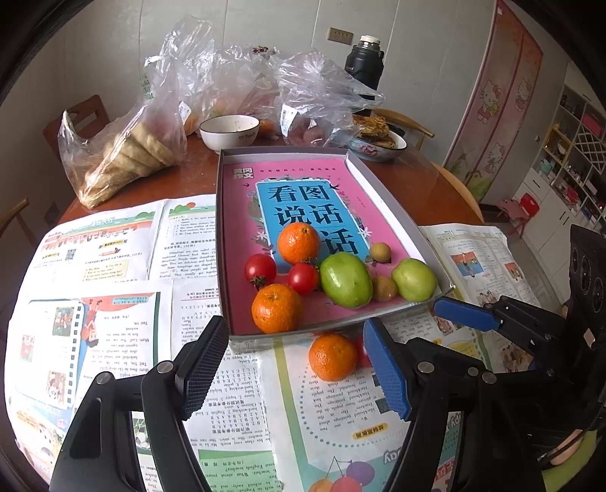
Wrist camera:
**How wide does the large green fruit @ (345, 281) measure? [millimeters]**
42 millimeters

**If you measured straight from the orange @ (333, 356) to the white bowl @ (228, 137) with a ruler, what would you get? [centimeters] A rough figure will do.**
36 centimeters

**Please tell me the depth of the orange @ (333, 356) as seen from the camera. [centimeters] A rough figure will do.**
16 centimeters

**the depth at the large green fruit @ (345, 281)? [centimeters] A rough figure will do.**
19 centimeters

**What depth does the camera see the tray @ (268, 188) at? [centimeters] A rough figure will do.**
32 centimeters

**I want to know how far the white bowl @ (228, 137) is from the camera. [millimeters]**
346 millimeters

